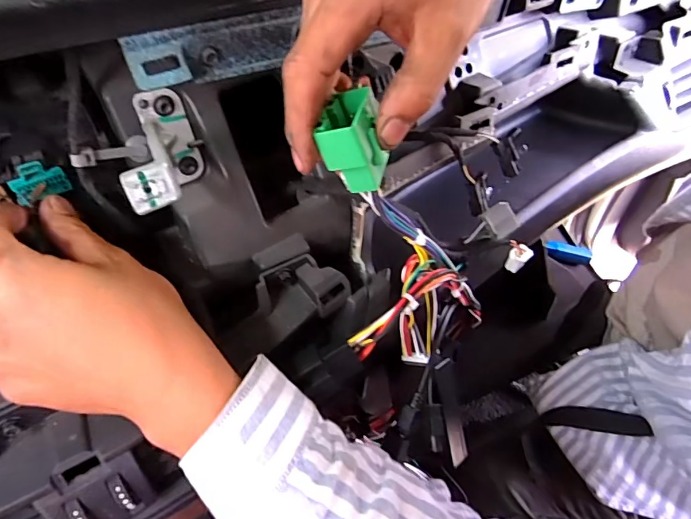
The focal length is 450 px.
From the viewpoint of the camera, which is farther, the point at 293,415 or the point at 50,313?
the point at 293,415

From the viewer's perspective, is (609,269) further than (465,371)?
Yes

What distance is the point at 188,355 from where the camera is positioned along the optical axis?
216 millimetres

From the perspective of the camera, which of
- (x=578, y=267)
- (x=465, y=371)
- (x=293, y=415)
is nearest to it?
(x=293, y=415)

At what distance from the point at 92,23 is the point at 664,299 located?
40.8 cm

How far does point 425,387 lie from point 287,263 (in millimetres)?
121

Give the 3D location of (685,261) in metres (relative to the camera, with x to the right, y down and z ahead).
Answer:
(0.243, 0.001, 0.321)

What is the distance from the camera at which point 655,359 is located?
0.313m

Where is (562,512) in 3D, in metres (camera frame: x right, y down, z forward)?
(0.254, 0.297, 0.528)

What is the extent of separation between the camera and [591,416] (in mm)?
468

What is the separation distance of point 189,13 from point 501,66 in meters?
0.265

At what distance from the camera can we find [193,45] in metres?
0.242

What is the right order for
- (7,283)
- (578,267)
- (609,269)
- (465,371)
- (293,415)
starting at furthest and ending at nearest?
(609,269)
(578,267)
(465,371)
(293,415)
(7,283)

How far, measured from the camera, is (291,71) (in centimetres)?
19.2

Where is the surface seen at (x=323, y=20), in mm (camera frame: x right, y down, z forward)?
(-9, -100, 188)

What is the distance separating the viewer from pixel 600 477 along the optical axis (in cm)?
47.6

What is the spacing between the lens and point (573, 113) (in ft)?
1.452

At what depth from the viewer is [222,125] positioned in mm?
276

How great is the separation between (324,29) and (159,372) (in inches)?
6.71

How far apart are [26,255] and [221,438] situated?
122 millimetres

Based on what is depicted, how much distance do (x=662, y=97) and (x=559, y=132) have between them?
0.092 metres

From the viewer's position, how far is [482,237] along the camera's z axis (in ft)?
1.142

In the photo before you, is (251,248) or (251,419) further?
(251,248)
